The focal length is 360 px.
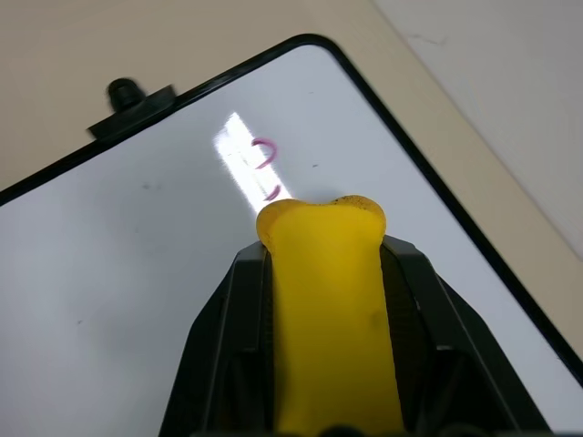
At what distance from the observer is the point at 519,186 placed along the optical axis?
0.13 metres

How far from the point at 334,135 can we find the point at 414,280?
0.206ft

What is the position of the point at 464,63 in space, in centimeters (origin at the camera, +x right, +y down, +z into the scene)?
(7.2, -6.3, 14.5)

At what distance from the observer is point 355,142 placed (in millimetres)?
121

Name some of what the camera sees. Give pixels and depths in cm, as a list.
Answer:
- eraser (328, 300): 8.3 cm
- whiteboard (138, 291): 10.7 cm

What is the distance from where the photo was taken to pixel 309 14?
0.454 ft

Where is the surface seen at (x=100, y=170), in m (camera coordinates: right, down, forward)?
(-0.060, -0.015, 0.116)

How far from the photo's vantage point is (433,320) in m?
0.07

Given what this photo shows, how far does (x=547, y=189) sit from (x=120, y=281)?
0.15 meters

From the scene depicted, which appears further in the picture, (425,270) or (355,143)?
(355,143)

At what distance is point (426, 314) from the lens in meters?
0.07

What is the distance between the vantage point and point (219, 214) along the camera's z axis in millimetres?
114

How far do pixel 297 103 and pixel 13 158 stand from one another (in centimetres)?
10.0

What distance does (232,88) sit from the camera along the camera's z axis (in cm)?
12.2

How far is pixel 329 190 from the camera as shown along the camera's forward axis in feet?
0.38

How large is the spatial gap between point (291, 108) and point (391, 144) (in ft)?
0.12

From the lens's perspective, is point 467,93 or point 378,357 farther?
point 467,93
